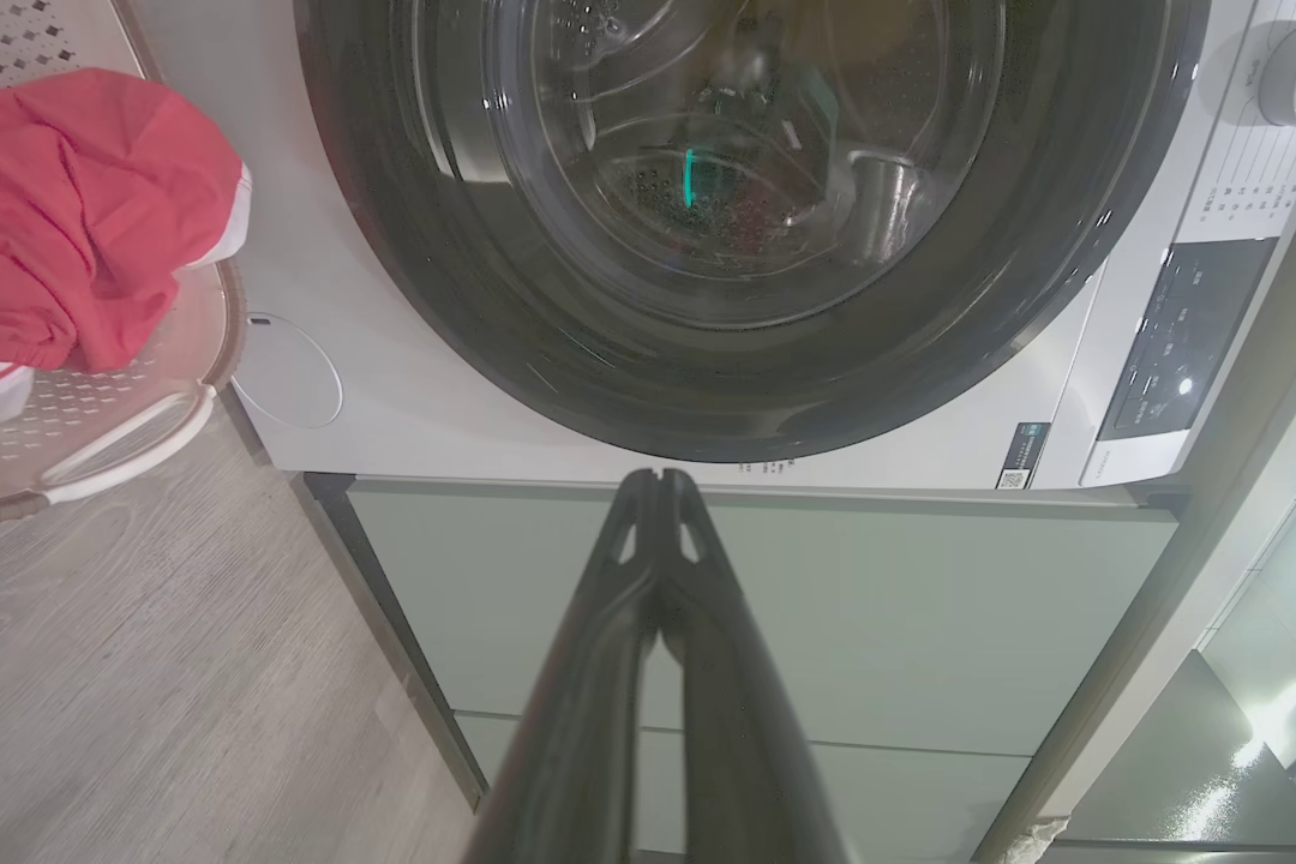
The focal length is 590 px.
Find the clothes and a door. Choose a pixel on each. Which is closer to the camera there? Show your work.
Clothes: pixel (40, 216), depth: about 30.6 cm
Door: pixel (747, 216), depth: about 43.2 cm
Depths: 30.6 < 43.2
Answer: clothes
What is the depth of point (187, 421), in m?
0.355
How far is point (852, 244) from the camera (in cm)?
40.7
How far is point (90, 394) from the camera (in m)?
0.360
